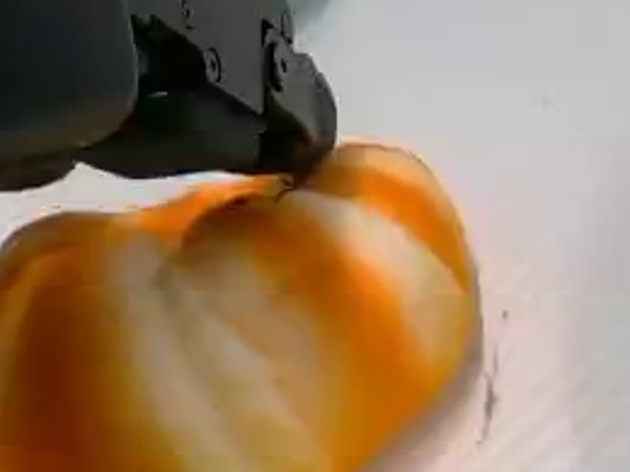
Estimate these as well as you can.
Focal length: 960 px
- d_depth(the surface at (x=551, y=337), the surface at (x=32, y=395)): 3.8 cm.
- distance camera to the surface at (x=289, y=216): 15.9 cm.
- depth at the surface at (x=367, y=15): 27.8 cm.
- true distance the surface at (x=505, y=59) to the surface at (x=338, y=388): 11.7 cm.
- distance the surface at (x=32, y=395) to the surface at (x=551, y=337): 9.3 cm.
- the surface at (x=340, y=395) camera depth: 15.6 cm.
- which farther the surface at (x=338, y=388) vs the surface at (x=505, y=59): The surface at (x=505, y=59).
